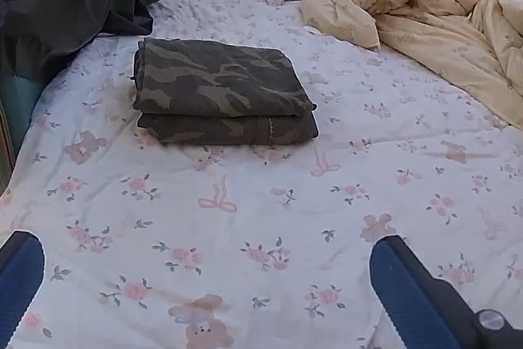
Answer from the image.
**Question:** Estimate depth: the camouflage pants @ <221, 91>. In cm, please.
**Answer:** I'd say 51.9 centimeters.

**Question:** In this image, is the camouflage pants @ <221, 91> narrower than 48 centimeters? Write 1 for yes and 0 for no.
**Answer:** 1

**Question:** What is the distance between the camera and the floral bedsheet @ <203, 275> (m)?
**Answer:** Looks like 0.354 meters.

